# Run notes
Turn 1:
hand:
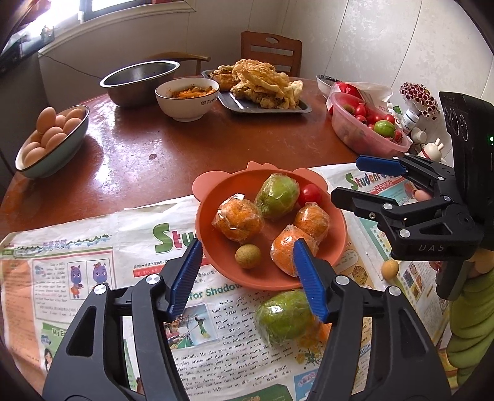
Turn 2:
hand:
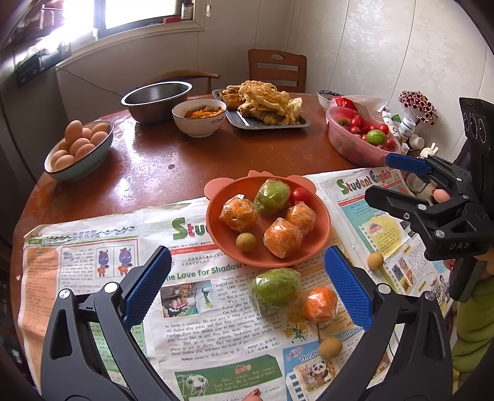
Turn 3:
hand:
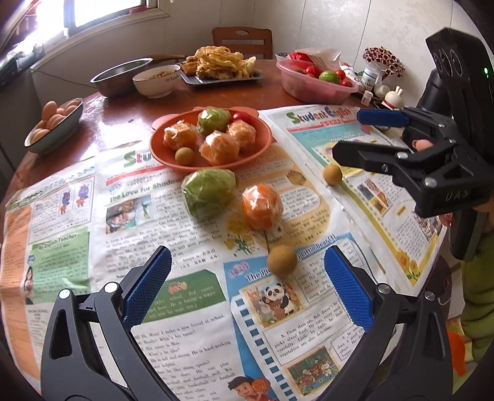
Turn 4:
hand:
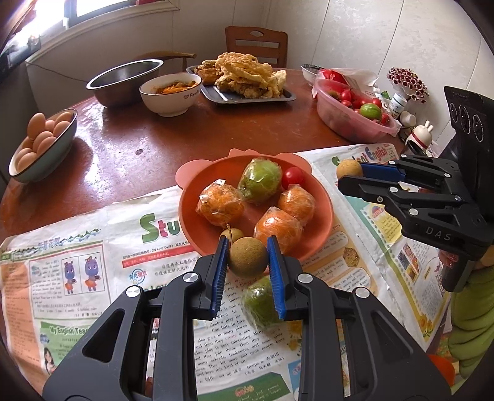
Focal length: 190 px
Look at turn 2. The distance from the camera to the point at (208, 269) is 8 inches.
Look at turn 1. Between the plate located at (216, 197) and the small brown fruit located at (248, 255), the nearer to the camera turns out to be the small brown fruit.
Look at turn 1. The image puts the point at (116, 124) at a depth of 11 inches.
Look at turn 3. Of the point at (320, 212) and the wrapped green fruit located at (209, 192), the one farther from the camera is the point at (320, 212).
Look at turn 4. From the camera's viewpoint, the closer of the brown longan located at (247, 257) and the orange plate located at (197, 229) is the brown longan.
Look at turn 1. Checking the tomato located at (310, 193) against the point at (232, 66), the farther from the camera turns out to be the point at (232, 66).
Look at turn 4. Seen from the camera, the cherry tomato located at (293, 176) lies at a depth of 8 inches.
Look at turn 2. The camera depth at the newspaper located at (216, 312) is 7 inches.
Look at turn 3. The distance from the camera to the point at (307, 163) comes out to 10 inches.
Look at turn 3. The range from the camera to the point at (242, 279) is 6 inches.
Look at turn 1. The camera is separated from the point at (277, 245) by 6 inches.
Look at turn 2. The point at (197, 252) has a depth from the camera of 8 inches.
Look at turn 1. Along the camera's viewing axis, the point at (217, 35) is 32 inches out.
